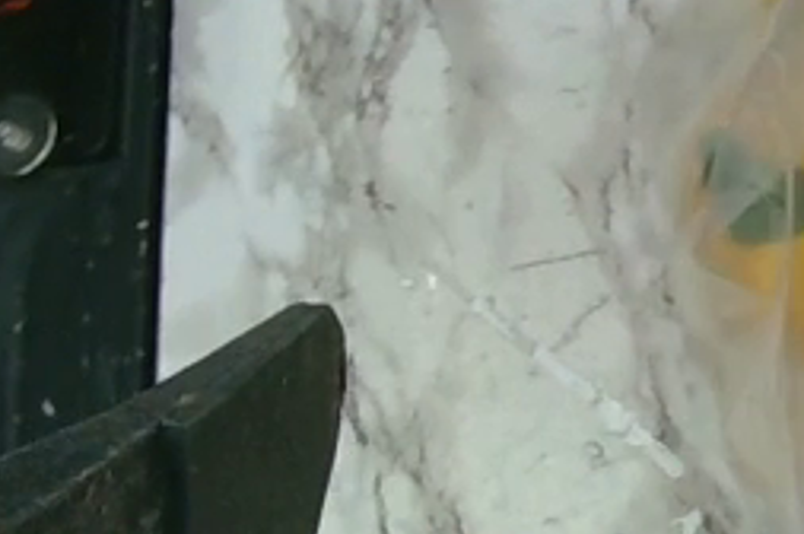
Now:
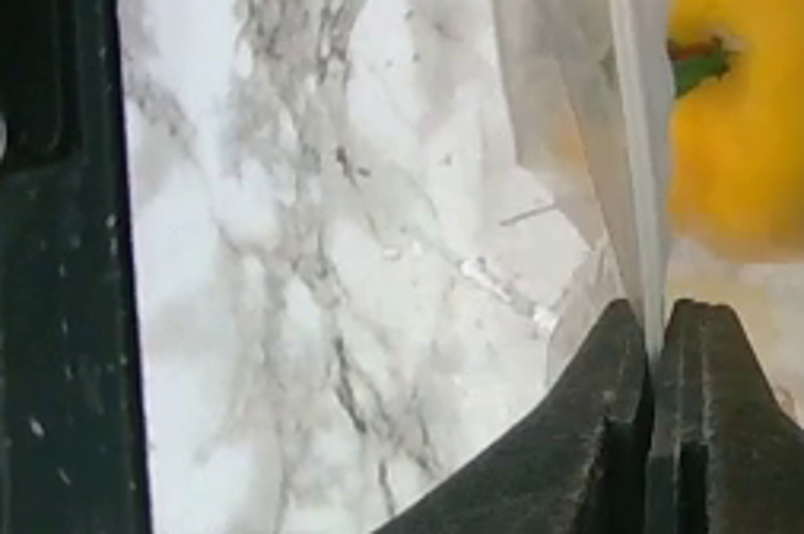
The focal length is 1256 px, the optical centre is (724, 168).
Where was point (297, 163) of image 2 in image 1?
[328, 191]
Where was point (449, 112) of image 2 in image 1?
[476, 163]
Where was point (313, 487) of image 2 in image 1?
hidden
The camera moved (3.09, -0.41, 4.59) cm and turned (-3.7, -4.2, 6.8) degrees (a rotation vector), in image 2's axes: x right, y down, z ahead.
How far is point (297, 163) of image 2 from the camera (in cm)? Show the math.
Same point in image 1: (328, 191)
Lens distortion: small
Corrected for the turn = (328, 191) rotated by (3.7, 4.2, -6.8) degrees = (428, 151)
Shift in x = 428 - 297 = 131 px
Pixels from centre = 428 - 724 = -296 px
Depth = (focal length · move right - pixels from centre · move ahead) / shift = (1256 · 3.09 - (-296) · 4.59) / 131 = (3881.04 - (-1358.64)) / 131 = 5239.68 / 131 = 40.0 cm
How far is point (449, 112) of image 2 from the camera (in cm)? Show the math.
Same point in image 1: (476, 163)
Lens distortion: small
Corrected for the turn = (476, 163) rotated by (3.7, 4.2, -6.8) degrees = (566, 106)
Shift in x = 566 - 449 = 117 px
Pixels from centre = 566 - 724 = -158 px
Depth = (focal length · move right - pixels from centre · move ahead) / shift = (1256 · 3.09 - (-158) · 4.59) / 117 = (3881.04 - (-725.22)) / 117 = 4606.26 / 117 = 39.4 cm
